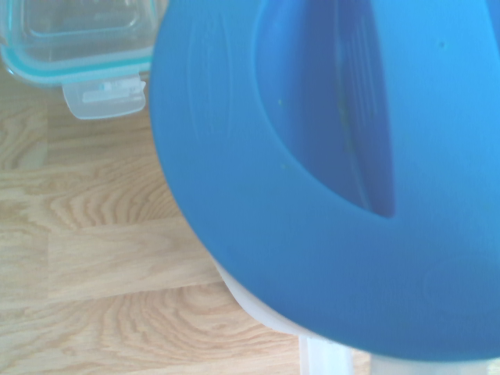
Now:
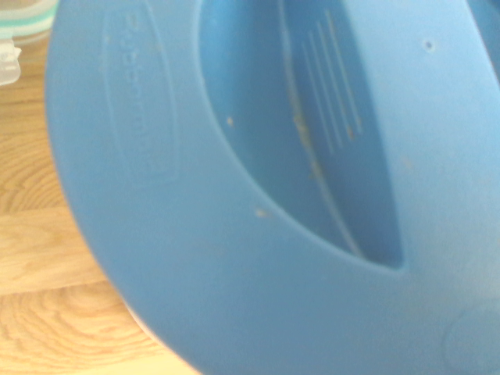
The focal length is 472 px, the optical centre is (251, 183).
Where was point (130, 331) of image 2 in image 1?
[238, 329]
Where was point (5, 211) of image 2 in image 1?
[134, 220]
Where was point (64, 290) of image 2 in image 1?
[182, 289]
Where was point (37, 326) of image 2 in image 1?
[160, 320]
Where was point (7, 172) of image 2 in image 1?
[135, 187]
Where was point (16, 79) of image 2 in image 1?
[142, 107]
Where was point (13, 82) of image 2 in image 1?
[140, 110]
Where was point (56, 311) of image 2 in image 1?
[175, 308]
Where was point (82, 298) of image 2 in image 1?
[196, 297]
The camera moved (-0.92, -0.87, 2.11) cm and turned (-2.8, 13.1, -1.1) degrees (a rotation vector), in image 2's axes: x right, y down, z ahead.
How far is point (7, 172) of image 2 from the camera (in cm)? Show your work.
Match in image 1: (135, 187)
Lens distortion: small
Without the rotation = (135, 187) rotated by (2.8, -13.1, 1.1) degrees = (11, 160)
Disparity in y = 160 - 172 = -12 px
Pixels from centre = 160 - 183 = -23 px
Depth = (focal length × move down - pixels from centre × move ahead) / disparity = (472 × (-0.87) - (-23) × 2.11) / (-12) = (-410.64 - (-48.53)) / (-12) = -362.11 / (-12) = 30.2 cm
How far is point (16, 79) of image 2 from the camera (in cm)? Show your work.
Match in image 1: (142, 107)
Lens distortion: small
Without the rotation = (142, 107) rotated by (2.8, -13.1, 1.1) degrees = (20, 72)
Disparity in y = 72 - 79 = -7 px, too small to triangulate
Estimated depth ≈ 30.7 cm
